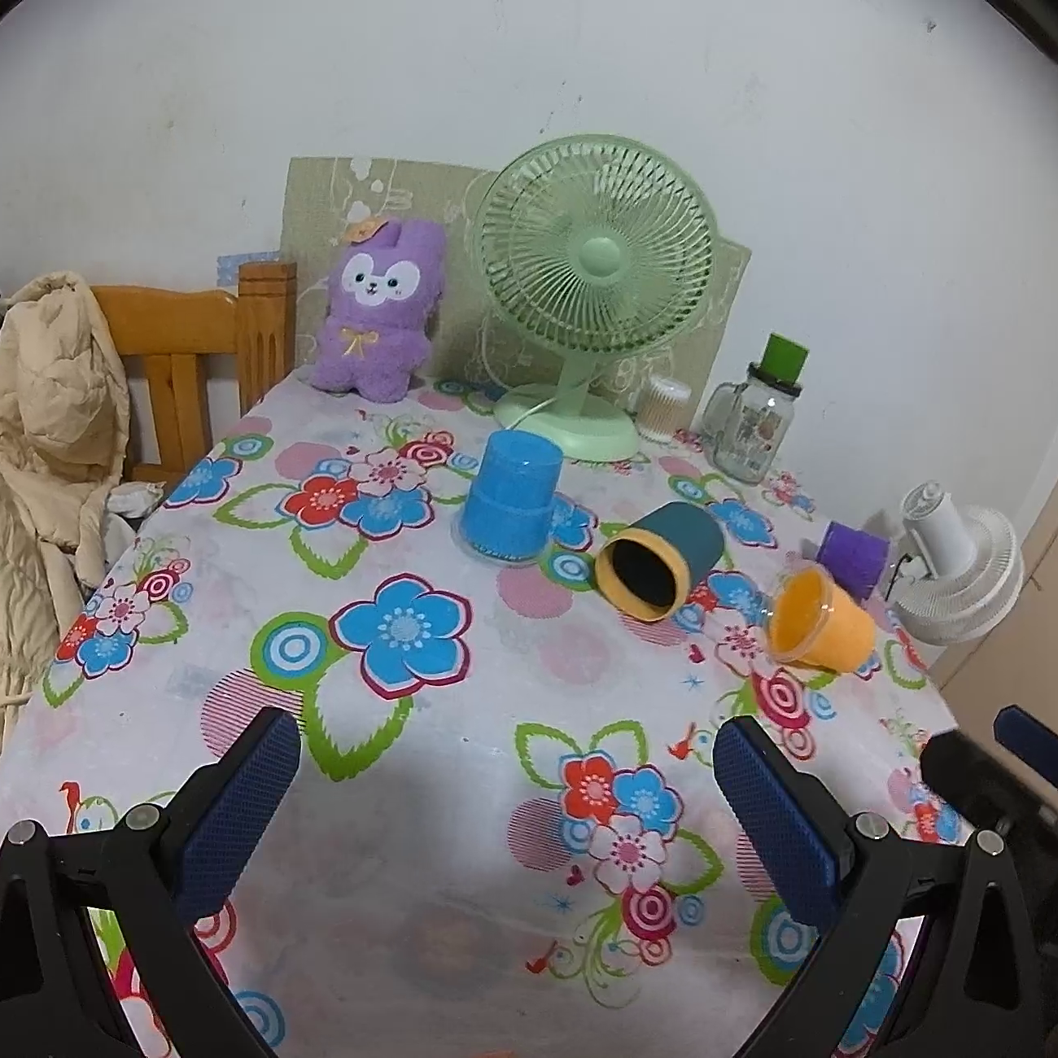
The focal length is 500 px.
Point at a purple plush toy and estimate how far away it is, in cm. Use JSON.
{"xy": [386, 284], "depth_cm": 47.6}
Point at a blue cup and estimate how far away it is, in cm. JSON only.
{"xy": [508, 504], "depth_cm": 33.3}
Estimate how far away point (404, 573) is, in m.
0.33
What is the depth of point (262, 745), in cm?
9.0
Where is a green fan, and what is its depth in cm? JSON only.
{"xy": [594, 237], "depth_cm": 33.9}
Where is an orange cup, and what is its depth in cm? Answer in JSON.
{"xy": [820, 626], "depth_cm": 29.2}
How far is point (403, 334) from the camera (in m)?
0.51
